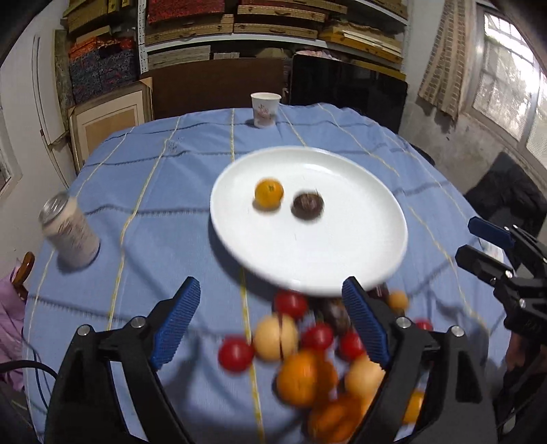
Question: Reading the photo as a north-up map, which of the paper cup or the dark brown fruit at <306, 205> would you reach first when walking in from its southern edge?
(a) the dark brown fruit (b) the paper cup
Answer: a

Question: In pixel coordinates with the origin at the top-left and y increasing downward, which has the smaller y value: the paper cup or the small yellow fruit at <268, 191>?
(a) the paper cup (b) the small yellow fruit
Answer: a

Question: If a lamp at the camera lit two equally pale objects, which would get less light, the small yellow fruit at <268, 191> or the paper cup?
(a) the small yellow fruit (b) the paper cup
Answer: b

